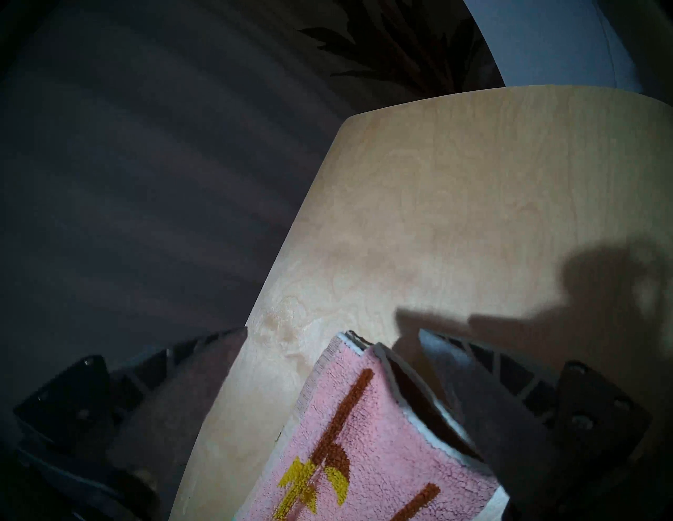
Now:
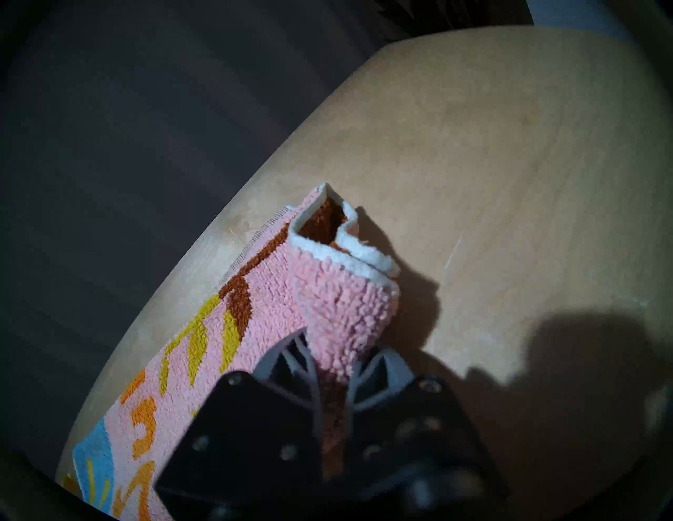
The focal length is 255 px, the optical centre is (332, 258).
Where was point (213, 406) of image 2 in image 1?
on the gripper
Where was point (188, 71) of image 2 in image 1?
[158, 165]
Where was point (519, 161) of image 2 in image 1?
[508, 305]
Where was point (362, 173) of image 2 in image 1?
[374, 301]
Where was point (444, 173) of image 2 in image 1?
[447, 313]
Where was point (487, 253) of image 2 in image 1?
hidden
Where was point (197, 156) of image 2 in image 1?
[191, 241]
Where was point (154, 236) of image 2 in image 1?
[173, 324]
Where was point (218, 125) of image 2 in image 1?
[202, 207]
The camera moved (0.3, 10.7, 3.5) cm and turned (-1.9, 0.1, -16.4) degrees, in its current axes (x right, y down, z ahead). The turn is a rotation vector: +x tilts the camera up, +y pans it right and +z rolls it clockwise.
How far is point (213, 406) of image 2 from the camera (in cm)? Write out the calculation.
In image 1: it moves with the camera, so can't triangulate
Depth by eye: about 6.4 cm
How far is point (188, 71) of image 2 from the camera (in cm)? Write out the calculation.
In image 1: (158, 165)
Lens distortion: too large to triangulate
Depth by eye: about 60.7 cm
